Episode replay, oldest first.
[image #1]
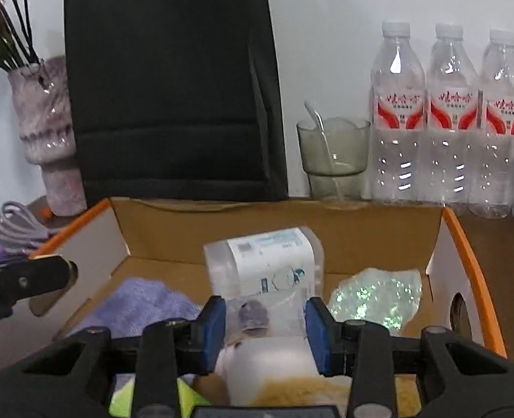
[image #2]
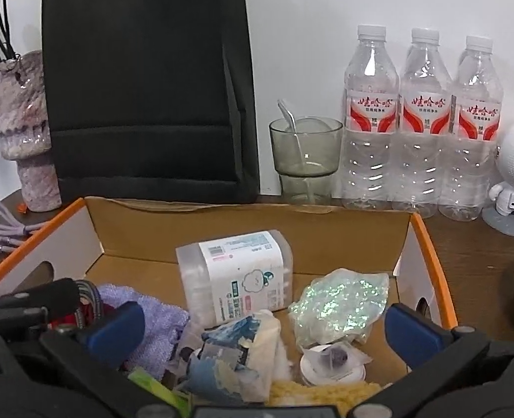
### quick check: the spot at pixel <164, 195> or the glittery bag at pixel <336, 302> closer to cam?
Closer: the glittery bag at pixel <336, 302>

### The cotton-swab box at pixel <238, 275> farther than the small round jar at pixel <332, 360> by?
Depth difference is 0.056 meters.

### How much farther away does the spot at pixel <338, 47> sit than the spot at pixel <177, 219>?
Depth difference is 0.068 meters.

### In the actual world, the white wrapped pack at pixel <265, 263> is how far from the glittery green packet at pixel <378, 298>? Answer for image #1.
Approximately 0.082 meters.

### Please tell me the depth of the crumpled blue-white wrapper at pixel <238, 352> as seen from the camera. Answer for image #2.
Looks like 0.170 meters.

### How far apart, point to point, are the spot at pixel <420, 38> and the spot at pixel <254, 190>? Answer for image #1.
My estimate is 0.270 meters.

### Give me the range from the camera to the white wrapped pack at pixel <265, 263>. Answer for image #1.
Close to 0.255 meters.

